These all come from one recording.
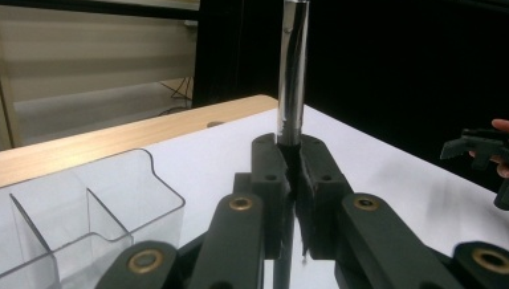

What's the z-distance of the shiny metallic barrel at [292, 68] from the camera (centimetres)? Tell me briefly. Depth: 8.5 cm.
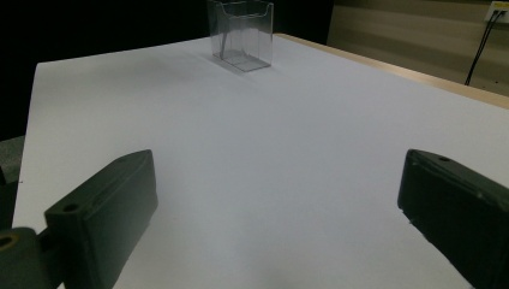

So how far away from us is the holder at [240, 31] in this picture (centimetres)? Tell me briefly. Estimated at 40.8 cm.
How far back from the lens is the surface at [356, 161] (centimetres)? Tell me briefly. It's 24.4 cm away.
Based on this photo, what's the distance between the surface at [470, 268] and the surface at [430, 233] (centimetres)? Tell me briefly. About 1.3 cm, straight-line.
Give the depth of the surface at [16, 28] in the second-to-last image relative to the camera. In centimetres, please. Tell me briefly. 112.9 cm.
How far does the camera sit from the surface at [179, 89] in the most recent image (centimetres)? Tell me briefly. Estimated at 39.0 cm.
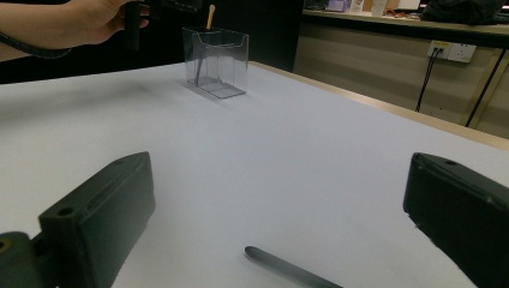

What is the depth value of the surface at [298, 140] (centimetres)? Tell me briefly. Around 33.5 cm.
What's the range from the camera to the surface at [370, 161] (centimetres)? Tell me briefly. It's about 29.6 cm away.
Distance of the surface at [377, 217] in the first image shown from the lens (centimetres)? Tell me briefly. Estimated at 6.6 cm.
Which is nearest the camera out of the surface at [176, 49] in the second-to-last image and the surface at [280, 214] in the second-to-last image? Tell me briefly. The surface at [280, 214] in the second-to-last image is closer to the camera.
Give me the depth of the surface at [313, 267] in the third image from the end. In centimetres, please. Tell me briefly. The depth is 29.2 cm.
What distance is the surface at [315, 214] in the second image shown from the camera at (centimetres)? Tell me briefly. I'd say 19.5 cm.
